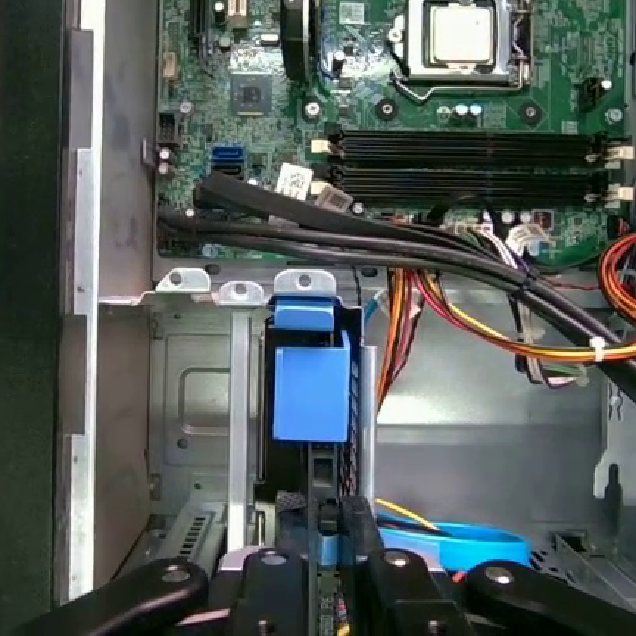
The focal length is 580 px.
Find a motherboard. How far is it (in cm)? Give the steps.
Location: (407, 75)
Opposite edges: (158, 97), (626, 97)
Apparent span = 626 - 158 = 468 px
Physical span ≈ 24.6 cm
Distance from the camera = focal length × physical span / apparent span = 580 × 24.6 / 468 = 30.5 cm
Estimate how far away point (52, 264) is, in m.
0.148
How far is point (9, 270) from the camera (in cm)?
14.8
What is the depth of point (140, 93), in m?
0.281
